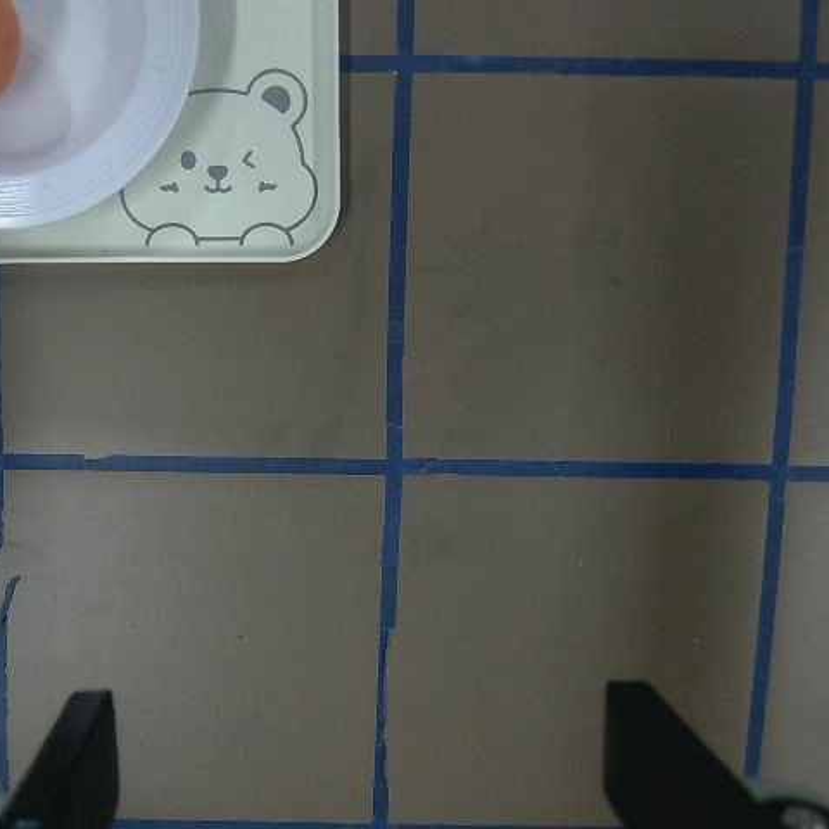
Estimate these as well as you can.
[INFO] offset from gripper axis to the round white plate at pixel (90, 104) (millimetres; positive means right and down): [-133, -204]
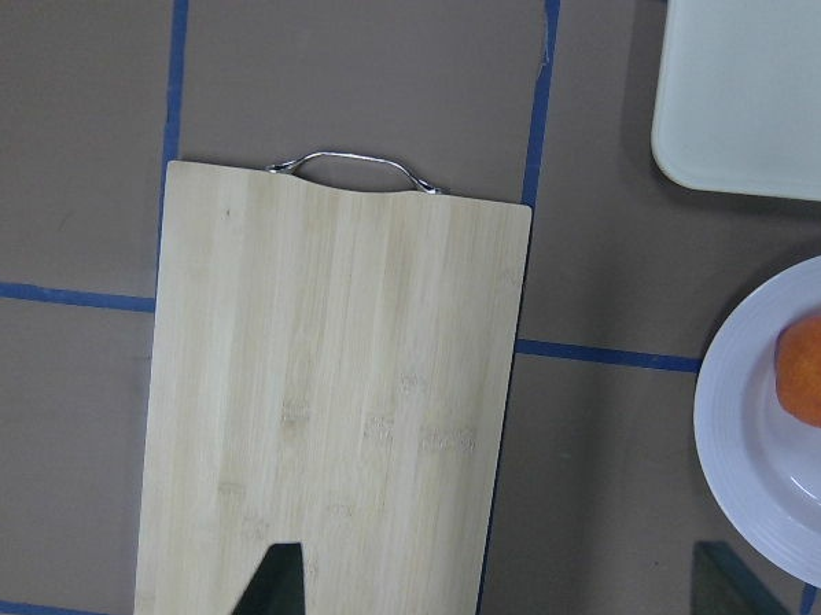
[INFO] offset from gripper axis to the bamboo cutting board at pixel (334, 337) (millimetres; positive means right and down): [-88, -23]
